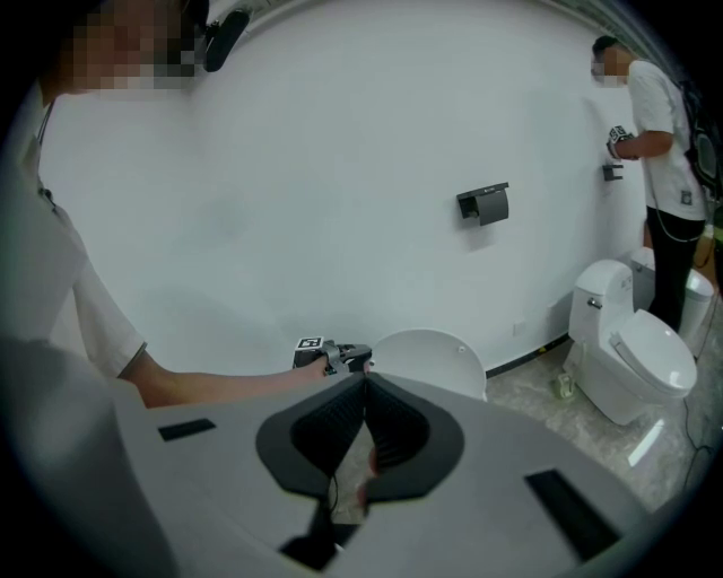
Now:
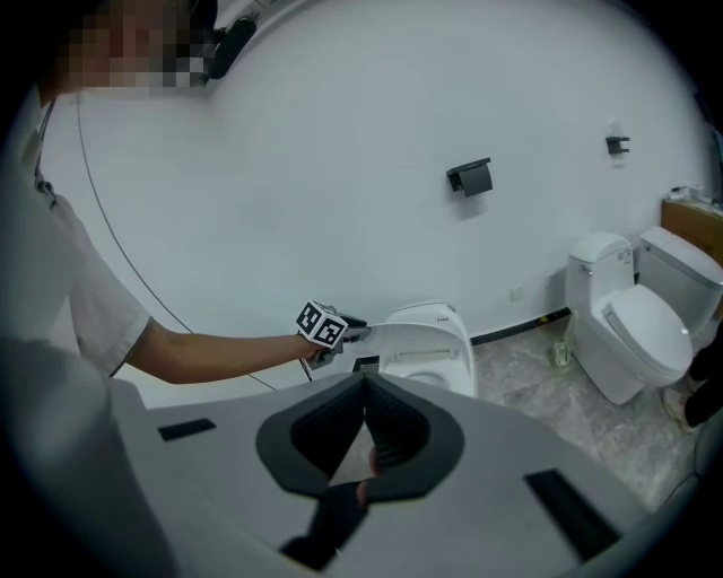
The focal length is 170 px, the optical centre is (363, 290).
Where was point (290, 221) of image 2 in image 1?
[263, 244]
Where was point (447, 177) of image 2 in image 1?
[457, 202]
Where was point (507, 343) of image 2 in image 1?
[508, 378]
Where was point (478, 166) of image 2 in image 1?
[495, 191]
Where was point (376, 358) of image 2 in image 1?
hidden
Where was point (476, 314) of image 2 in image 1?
[478, 348]
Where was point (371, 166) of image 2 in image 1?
[368, 182]
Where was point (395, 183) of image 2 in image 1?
[397, 204]
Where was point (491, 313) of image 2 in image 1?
[493, 349]
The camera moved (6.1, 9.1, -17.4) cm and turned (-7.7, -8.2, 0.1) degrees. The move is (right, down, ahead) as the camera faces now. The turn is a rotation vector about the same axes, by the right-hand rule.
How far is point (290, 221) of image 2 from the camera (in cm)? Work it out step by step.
Same point in image 1: (263, 244)
Lens distortion: too large to triangulate
Depth ≈ 92.0 cm
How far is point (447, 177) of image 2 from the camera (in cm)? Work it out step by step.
Same point in image 1: (457, 202)
Lens distortion: too large to triangulate
Depth ≈ 64.1 cm
